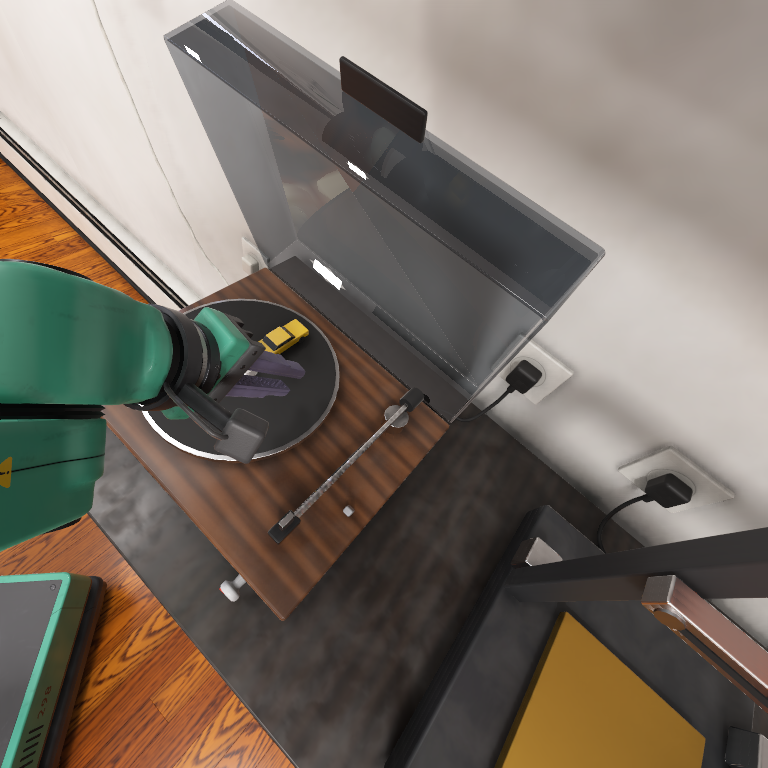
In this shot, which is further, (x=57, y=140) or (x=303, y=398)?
(x=57, y=140)

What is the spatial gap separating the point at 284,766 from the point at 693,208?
4.202 feet

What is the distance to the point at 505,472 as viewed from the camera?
21.59 inches

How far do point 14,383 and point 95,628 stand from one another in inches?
44.07

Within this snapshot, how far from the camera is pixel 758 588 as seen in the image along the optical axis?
200 mm

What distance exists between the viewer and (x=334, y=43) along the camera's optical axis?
0.417m

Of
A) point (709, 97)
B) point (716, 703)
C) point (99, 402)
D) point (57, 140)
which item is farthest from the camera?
point (57, 140)

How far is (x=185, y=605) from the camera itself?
381 millimetres

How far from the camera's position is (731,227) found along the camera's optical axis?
0.295 m

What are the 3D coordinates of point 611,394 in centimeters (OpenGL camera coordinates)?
(28.0, -1.3, -44.8)

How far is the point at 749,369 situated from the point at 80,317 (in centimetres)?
51.5

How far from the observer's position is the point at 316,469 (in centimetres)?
43.0

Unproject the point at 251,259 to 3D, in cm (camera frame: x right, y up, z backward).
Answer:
(-28.7, 27.0, -78.8)

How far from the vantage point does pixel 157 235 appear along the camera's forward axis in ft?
3.663

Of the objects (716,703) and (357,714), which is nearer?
(357,714)

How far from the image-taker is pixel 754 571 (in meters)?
0.195

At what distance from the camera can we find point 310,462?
0.432m

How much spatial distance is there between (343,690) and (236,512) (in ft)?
0.700

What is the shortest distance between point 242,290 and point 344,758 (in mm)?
561

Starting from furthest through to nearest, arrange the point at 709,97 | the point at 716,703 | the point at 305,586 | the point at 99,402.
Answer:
the point at 716,703 > the point at 305,586 > the point at 709,97 > the point at 99,402

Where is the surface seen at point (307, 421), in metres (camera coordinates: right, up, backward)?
(-0.093, -0.046, -0.442)

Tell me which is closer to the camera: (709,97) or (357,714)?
(709,97)
